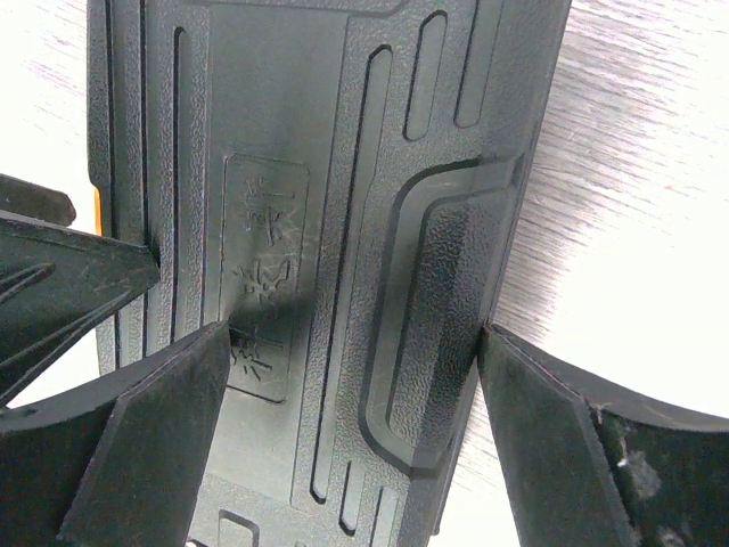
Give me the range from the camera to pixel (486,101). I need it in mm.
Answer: I'd say 109 mm.
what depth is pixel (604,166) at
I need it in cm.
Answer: 15.7 cm, roughly.
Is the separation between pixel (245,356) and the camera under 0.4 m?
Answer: yes
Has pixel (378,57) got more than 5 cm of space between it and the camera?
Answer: yes
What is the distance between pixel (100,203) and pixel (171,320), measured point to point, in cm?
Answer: Around 4.8 cm.
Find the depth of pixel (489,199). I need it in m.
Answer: Somewhere near 0.115 m.
